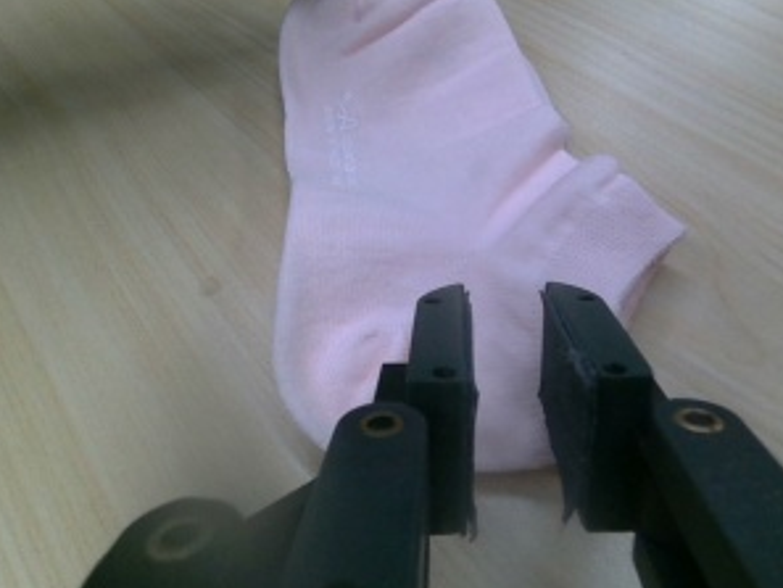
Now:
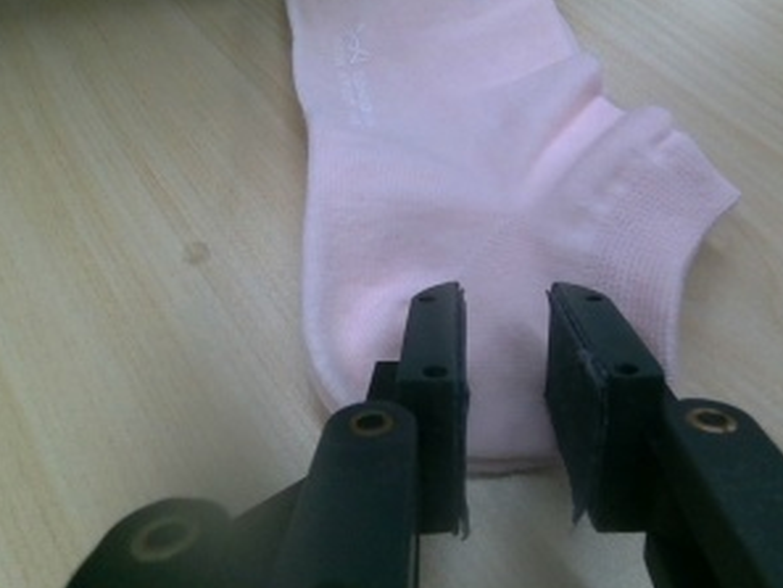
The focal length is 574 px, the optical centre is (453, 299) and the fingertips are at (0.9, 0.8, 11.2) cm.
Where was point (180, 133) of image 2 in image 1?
[195, 189]
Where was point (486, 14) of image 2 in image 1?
[461, 72]
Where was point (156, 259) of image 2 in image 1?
[177, 294]
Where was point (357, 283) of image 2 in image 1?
[326, 321]
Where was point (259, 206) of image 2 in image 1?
[262, 243]
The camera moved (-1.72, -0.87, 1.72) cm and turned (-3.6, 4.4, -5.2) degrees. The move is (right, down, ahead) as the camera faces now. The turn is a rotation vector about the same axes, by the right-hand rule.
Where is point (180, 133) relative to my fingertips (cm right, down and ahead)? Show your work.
Match in image 1: (195, 189)
Lens distortion: small
With the camera's turn undone = (195, 189) rotated by (3.6, -4.4, 5.2) degrees = (149, 120)
Shift in x = 149 - 180 = -31 px
Pixels from centre = 149 - 453 = -304 px
Depth = (focal length * move right - pixels from centre * move ahead) / shift = (574 * (-1.72) - (-304) * 1.72) / (-31) = (-987.28 - (-522.88)) / (-31) = -464.4 / (-31) = 15.0 cm
Right of the camera = (x - centre x) * depth / focal length = (180 - 453) * 15.0 / 574 = -7.1 cm
Down from the camera = (y - centre y) * depth / focal length = (133 - 299) * 15.0 / 574 = -4.3 cm
From the fingertips = (right, down, depth) - fingertips = (-7.1, -4.3, 15.0) - (0.9, 0.8, 11.2) = (-8.0, -5.1, 3.8) cm
Between the fingers? no
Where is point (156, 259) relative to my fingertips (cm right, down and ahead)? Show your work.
Match in image 1: (177, 294)
Lens distortion: small
With the camera's turn undone = (177, 294) rotated by (3.6, -4.4, 5.2) degrees = (123, 229)
Shift in x = 123 - 156 = -33 px
Pixels from centre = 123 - 453 = -330 px
Depth = (focal length * move right - pixels from centre * move ahead) / shift = (574 * (-1.72) - (-330) * 1.72) / (-33) = (-987.28 - (-567.6)) / (-33) = -419.68 / (-33) = 12.7 cm
Right of the camera = (x - centre x) * depth / focal length = (156 - 453) * 12.7 / 574 = -6.6 cm
Down from the camera = (y - centre y) * depth / focal length = (259 - 299) * 12.7 / 574 = -0.9 cm
From the fingertips = (right, down, depth) - fingertips = (-6.6, -0.9, 12.7) - (0.9, 0.8, 11.2) = (-7.5, -1.7, 1.5) cm
Between the fingers? no
